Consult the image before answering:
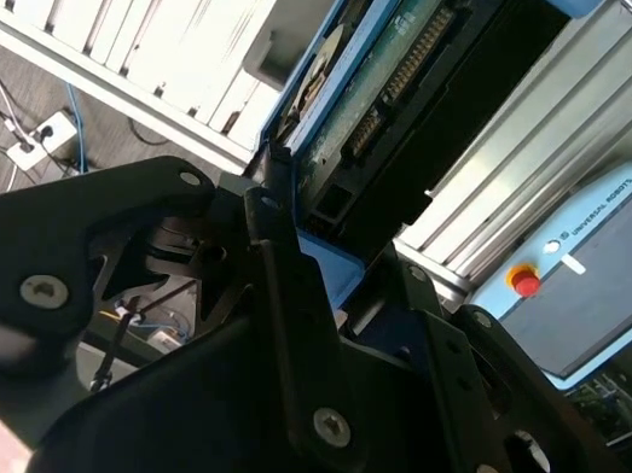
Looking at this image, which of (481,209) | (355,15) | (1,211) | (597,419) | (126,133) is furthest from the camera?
(597,419)

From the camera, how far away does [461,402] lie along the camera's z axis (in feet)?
0.277

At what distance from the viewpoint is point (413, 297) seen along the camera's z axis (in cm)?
11.7

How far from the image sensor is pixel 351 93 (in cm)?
14.4

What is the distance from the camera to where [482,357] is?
115 mm

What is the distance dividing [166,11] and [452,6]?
0.417 m

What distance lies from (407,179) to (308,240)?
0.030 m

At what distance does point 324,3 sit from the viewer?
43.9cm

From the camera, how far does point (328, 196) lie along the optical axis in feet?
0.416

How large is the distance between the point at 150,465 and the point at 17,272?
0.034 m

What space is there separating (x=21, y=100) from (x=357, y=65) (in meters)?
1.493

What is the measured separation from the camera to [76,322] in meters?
0.065

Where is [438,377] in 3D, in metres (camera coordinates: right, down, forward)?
(0.022, 0.025, 0.088)

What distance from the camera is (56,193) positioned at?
0.273ft

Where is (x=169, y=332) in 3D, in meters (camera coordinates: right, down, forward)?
(-0.548, 0.360, 1.778)

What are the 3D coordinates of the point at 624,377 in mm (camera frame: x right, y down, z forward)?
(1183, 541, 1913)

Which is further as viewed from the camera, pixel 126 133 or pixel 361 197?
pixel 126 133

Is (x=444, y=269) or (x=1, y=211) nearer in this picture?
(x=1, y=211)

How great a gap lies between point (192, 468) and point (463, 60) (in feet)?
0.325

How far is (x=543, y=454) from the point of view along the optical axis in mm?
99

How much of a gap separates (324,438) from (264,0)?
46.0cm

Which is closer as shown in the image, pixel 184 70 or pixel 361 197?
pixel 361 197

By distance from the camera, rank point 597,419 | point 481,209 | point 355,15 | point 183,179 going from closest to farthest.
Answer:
point 183,179 < point 355,15 < point 481,209 < point 597,419
